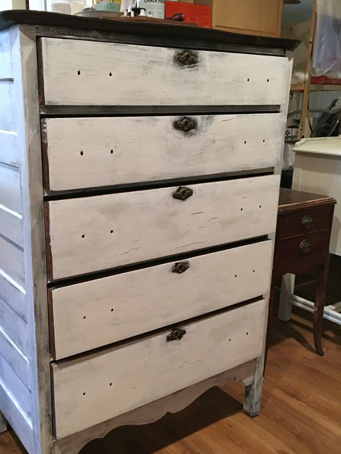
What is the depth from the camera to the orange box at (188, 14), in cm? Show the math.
Opposite edges: (164, 10), (211, 17)
Real size across the view: about 13.6 cm
Size in the image = sqrt((211 - 164)^2 + (17 - 10)^2) = 48 px
Focal length: about 480 px
Distance from the camera = focal length * real size / size in the image = 480 * 13.6 / 48 = 136.0 cm
